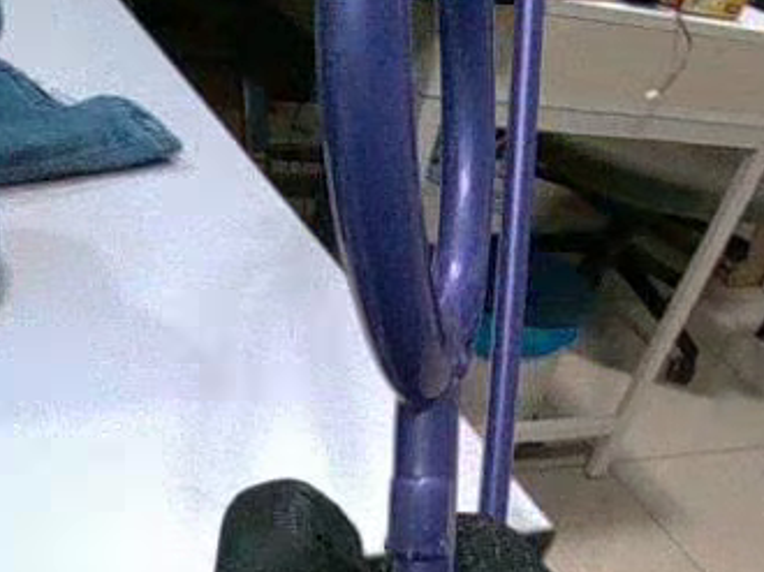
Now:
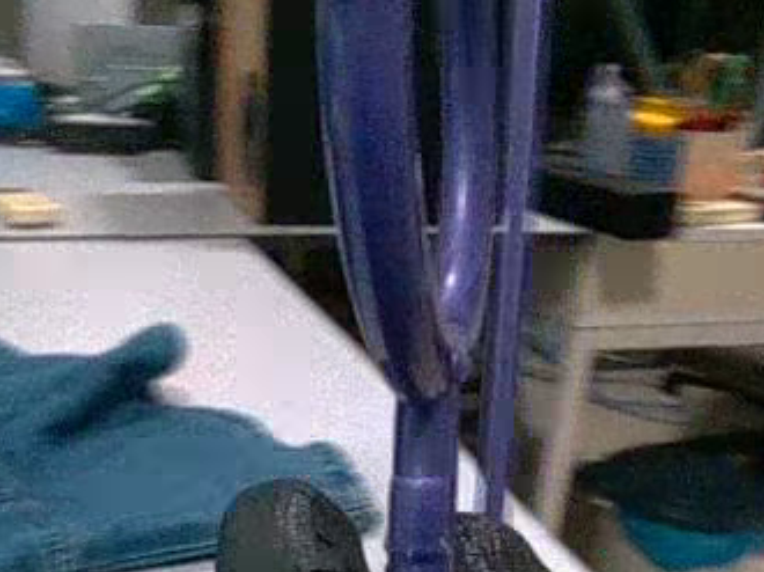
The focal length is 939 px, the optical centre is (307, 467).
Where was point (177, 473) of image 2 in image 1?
out of view
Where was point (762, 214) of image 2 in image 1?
out of view
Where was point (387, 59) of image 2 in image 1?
on the gripper
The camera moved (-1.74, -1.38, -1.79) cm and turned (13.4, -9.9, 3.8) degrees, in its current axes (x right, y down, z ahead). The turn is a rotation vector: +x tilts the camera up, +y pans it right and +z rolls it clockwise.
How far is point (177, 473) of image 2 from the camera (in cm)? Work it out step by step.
Same point in image 1: out of view, so can't triangulate
Estimated depth ≈ 39.1 cm
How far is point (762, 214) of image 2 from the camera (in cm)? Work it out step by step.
Same point in image 1: out of view, so can't triangulate
Estimated depth ≈ 104.1 cm
